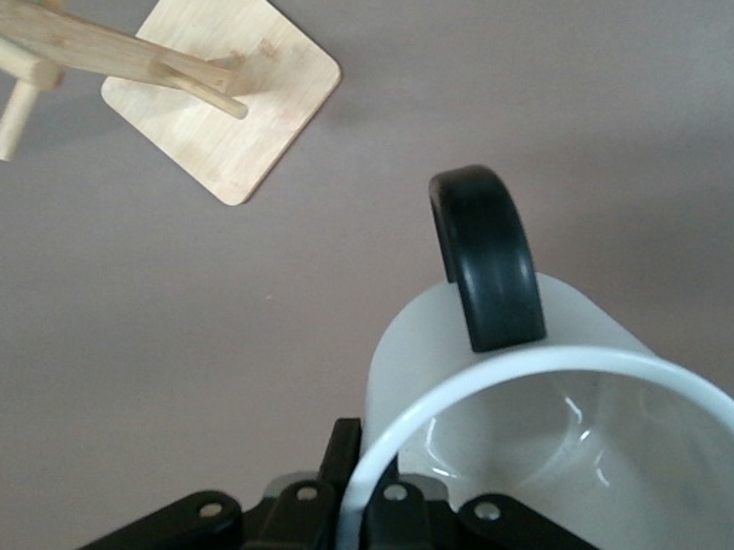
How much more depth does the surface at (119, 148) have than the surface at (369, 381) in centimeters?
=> Estimated 36.2 cm.
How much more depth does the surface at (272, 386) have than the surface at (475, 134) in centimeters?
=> Estimated 8.2 cm.
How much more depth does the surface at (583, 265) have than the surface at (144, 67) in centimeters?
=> Estimated 13.6 cm.
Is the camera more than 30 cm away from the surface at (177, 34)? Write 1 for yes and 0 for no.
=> 1
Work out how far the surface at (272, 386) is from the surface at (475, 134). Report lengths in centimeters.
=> They're about 30.8 cm apart.
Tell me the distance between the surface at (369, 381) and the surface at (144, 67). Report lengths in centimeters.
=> 28.3 cm
